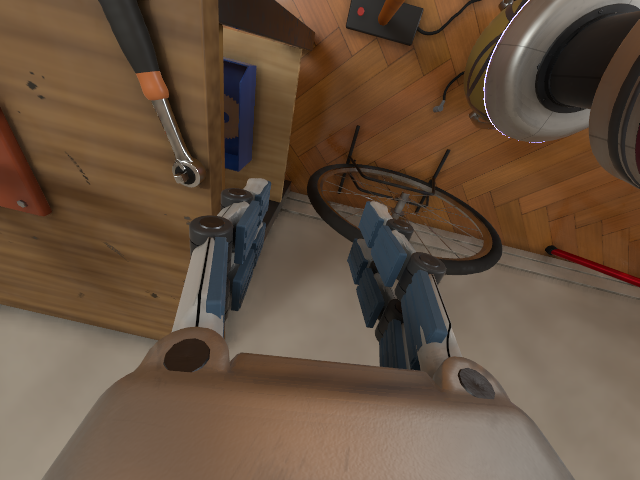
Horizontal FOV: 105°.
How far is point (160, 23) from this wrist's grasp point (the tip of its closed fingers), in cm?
26.0

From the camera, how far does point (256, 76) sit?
779mm

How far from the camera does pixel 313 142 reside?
110.7cm

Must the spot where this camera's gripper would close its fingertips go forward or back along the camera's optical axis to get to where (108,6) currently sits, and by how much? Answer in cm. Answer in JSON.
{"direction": "forward", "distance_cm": 5.9}

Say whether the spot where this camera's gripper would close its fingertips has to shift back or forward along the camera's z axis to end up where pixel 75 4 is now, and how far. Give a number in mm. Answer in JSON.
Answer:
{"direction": "forward", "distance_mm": 80}

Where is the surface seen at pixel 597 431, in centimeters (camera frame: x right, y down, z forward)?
(70.6, 48.7, 62.7)

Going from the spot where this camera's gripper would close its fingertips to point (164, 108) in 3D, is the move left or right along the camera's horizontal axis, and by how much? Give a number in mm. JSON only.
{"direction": "left", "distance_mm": 158}

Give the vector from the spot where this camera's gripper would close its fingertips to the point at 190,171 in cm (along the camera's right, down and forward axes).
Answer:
(-14.9, -8.0, 14.3)

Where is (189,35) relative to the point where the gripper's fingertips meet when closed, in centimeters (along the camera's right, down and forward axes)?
(-11.9, -19.1, 8.3)

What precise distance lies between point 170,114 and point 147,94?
24 millimetres

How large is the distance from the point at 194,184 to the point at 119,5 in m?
0.16

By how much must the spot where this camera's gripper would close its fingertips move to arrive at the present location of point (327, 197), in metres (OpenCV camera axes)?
(0.042, -0.215, 1.106)

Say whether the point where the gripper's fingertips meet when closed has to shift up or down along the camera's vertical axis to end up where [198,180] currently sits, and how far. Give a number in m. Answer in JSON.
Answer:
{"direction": "up", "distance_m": 0.071}

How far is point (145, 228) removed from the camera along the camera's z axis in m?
0.38

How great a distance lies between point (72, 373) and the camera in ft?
1.60

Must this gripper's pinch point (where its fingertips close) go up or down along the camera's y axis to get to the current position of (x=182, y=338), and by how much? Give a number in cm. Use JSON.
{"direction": "down", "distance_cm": 2.1}

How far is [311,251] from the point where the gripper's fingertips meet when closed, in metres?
0.80

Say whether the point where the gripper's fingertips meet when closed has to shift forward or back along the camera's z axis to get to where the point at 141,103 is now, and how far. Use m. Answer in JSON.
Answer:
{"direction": "forward", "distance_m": 0.124}

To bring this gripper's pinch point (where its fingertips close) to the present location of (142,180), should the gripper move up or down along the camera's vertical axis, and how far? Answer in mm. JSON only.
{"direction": "up", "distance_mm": 78}
